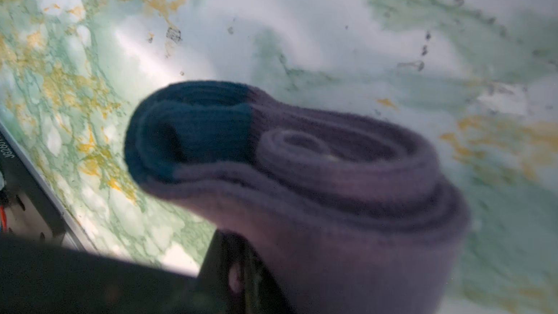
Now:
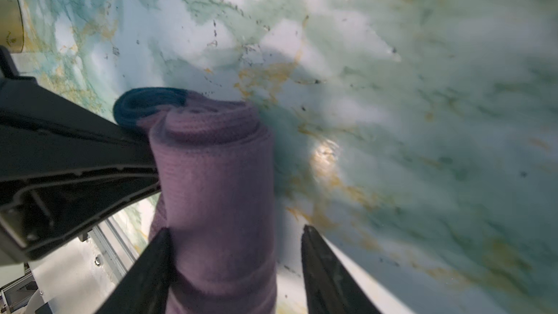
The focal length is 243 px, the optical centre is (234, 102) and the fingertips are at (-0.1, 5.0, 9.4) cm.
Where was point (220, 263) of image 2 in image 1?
out of view
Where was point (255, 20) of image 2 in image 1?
[531, 49]
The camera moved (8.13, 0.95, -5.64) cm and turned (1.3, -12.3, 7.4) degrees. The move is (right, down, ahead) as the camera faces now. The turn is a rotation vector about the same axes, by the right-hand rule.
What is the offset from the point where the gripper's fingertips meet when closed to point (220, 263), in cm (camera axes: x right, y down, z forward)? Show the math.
Match in image 1: out of view, so can't triangulate
Depth by eye: about 8.3 cm
Right of the camera: about -0.5 cm
Down from the camera: about 5.2 cm
Offset = (right, down, depth) - fingertips = (-0.5, 5.2, 8.3) - (-0.1, 5.0, 9.4) = (-0.4, 0.2, -1.1) cm
If I closed now, would that point be between the fingertips? yes
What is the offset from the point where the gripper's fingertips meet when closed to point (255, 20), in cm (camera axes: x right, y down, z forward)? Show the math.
Match in image 1: (531, 49)
Lens distortion: small
With the camera's turn undone = (531, 49) rotated by (-1.3, 12.3, -7.4) degrees = (692, -21)
Disparity in x = 692 - 255 = 437 px
Pixels from centre = 692 - 234 = 458 px
Depth = (focal length * move right - pixels from centre * move ahead) / disparity = (243 * 8.13 - 458 * (-5.64)) / 437 = (1975.59 - (-2583.12)) / 437 = 4558.71 / 437 = 10.4 cm
Right of the camera: about 0.9 cm
Down from the camera: about -3.3 cm
Offset = (right, down, depth) - fingertips = (0.9, -3.3, 10.4) - (-0.1, 5.0, 9.4) = (1.0, -8.3, 1.0) cm
If I closed now, would that point be between the fingertips? no
